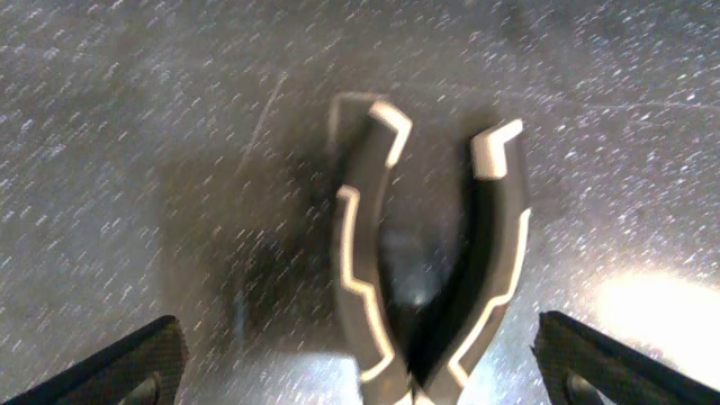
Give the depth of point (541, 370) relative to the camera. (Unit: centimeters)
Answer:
That's 9.4 cm.
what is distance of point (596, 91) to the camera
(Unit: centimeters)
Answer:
12.0 cm, roughly.
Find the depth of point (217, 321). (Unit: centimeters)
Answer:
Close to 11.4 cm.
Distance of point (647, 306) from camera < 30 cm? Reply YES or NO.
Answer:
YES
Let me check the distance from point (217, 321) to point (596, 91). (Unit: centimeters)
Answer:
Roughly 14.4 cm in a straight line.
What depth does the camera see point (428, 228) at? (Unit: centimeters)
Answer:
The depth is 11.8 cm.
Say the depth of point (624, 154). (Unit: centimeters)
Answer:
About 12.2 cm from the camera.
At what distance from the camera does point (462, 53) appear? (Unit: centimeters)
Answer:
It's roughly 11.5 cm from the lens.
